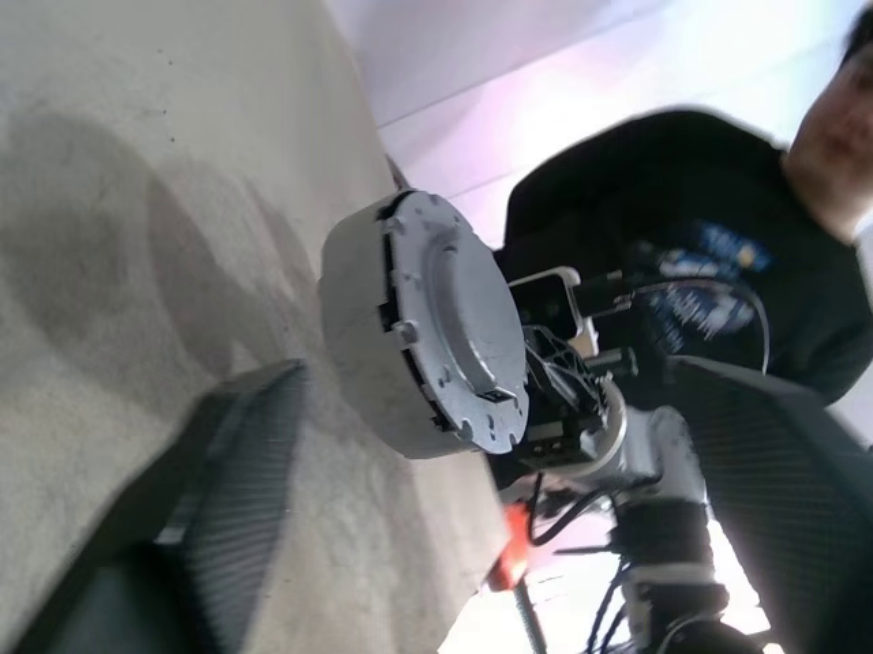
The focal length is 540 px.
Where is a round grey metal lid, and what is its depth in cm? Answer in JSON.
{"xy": [459, 326], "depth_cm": 15.0}
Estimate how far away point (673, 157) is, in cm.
86.2
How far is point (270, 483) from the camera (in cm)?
8.1
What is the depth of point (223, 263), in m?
0.219
